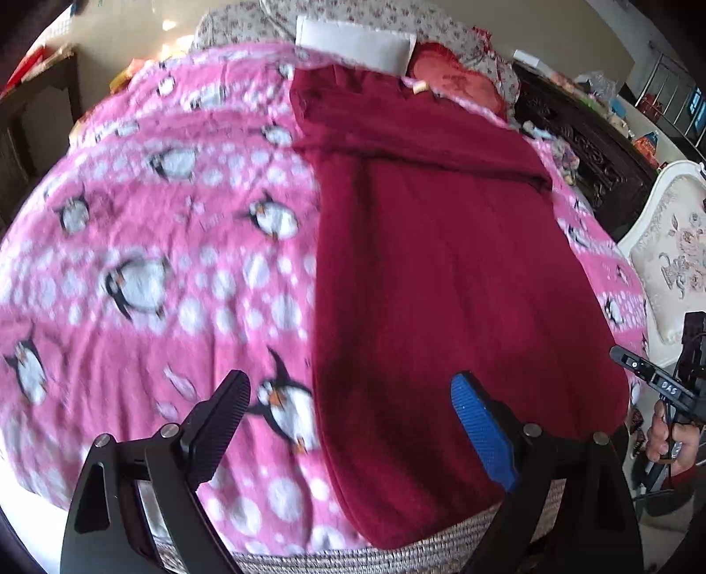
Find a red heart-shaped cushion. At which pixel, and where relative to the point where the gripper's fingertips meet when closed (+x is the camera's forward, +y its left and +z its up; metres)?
(459, 84), offset (0.549, -0.381, 0.782)

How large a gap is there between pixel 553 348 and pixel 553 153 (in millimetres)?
789

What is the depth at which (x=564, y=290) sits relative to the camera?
222mm

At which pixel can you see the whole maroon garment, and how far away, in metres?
[441, 264], 0.200 metres

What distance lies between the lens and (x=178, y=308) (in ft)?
0.483

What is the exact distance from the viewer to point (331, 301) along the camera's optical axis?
16.4 centimetres

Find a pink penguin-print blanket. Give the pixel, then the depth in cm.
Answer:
(154, 230), 16.4 cm

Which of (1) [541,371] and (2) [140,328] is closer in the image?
(2) [140,328]

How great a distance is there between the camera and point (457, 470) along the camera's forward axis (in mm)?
126

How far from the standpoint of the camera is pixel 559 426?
0.147m

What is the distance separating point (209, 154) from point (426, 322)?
0.251 meters

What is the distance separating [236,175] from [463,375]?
24.0cm

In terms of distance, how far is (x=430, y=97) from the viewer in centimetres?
32.4

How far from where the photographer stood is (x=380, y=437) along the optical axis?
13.1cm

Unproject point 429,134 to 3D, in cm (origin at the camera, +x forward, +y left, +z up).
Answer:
(27.9, -9.6, 19.9)

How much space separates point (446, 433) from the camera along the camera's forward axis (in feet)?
0.451

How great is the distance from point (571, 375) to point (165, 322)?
1.029 ft

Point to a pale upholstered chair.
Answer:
(670,256)

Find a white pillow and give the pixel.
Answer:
(353,44)

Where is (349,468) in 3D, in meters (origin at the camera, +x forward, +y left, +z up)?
(0.118, 0.001, -0.087)

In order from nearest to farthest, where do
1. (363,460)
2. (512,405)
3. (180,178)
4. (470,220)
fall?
(363,460) → (512,405) → (180,178) → (470,220)

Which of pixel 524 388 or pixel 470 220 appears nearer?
pixel 524 388
